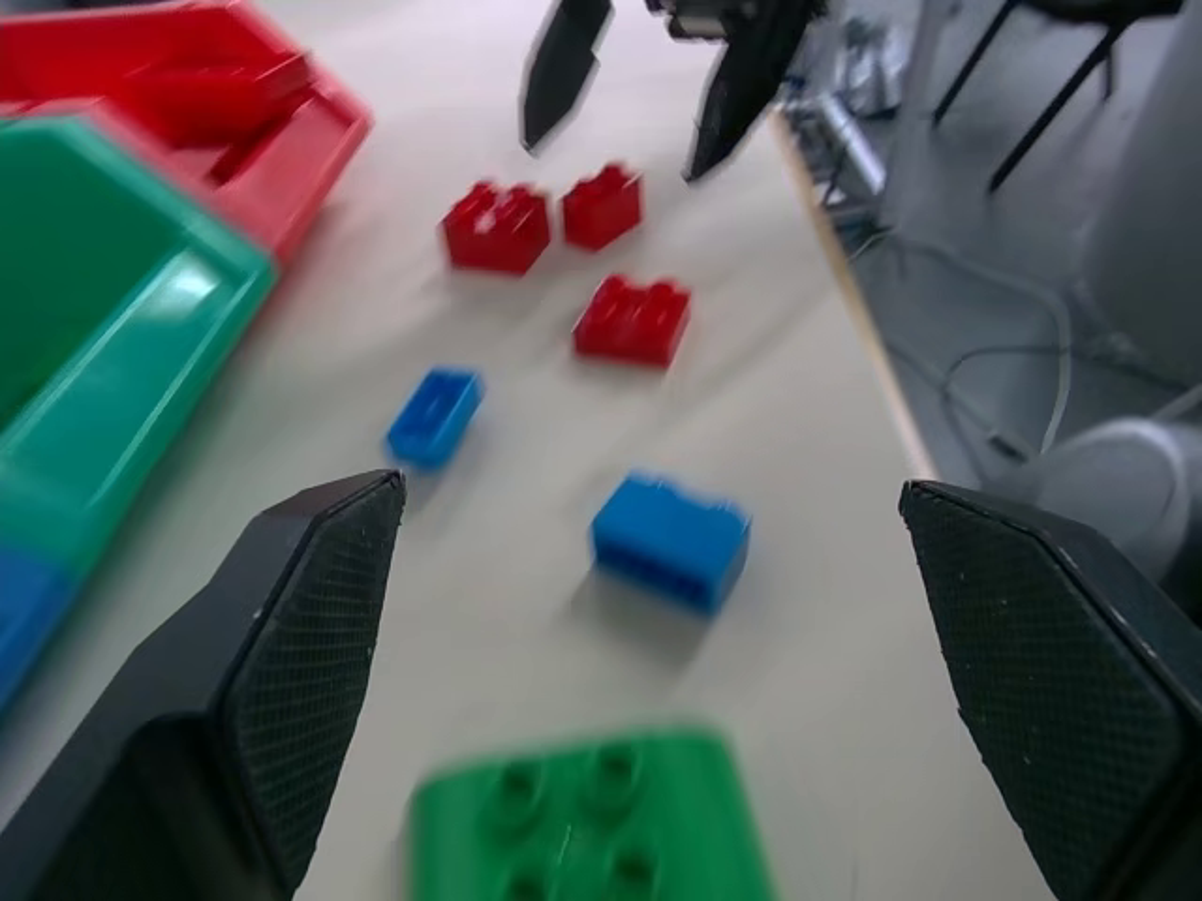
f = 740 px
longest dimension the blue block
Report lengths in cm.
about 3.5 centimetres
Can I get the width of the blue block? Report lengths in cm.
about 2.3 centimetres
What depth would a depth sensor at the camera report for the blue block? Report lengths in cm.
about 16.6 centimetres
